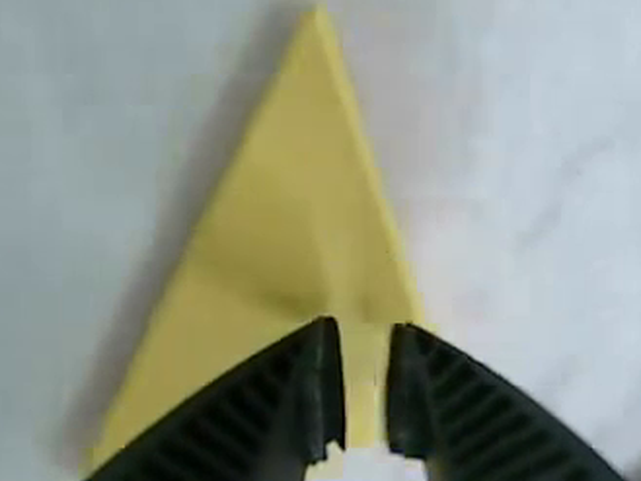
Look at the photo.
[INFO] farther from lens, the spot at pixel <630, 269> or the spot at pixel <232, 429>: The spot at pixel <630, 269>.
[INFO] the yellow triangle at <297, 213> z-depth: 5.4 inches.
[INFO] further back: the spot at pixel <425, 427> or the spot at pixel <133, 232>: The spot at pixel <133, 232>.
[INFO] real distance the yellow triangle at <297, 213> to the spot at pixel <425, 427>: 1.7 inches.
[INFO] real distance the spot at pixel <232, 429> to the spot at pixel <201, 304>: 1.6 inches.
[INFO] the spot at pixel <201, 304> camera range: 5.7 inches.
